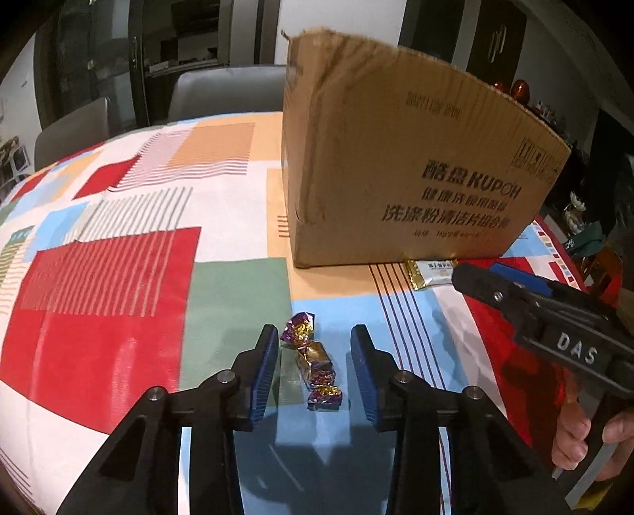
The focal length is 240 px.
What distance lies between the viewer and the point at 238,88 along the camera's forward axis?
0.415 meters

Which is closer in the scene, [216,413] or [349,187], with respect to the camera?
[216,413]

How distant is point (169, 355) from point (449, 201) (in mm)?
202

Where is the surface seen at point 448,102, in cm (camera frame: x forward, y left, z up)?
(8.3, -6.4, 8.0)

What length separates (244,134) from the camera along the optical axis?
33.1 centimetres

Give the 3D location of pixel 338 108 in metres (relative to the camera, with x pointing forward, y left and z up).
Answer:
(0.086, -0.010, 0.067)

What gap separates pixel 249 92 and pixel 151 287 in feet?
1.610

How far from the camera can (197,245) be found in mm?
179

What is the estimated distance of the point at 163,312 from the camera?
0.460ft

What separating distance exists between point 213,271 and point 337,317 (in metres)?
0.094

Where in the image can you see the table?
(119, 246)

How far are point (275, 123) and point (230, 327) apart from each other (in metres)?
0.377

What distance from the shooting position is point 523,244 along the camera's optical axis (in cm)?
24.6

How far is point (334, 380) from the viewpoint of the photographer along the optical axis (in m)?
0.129

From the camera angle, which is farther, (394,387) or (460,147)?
(460,147)

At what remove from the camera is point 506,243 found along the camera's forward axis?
0.624ft

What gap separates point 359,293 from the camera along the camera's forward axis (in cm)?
16.9

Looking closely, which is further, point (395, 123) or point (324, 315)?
point (324, 315)
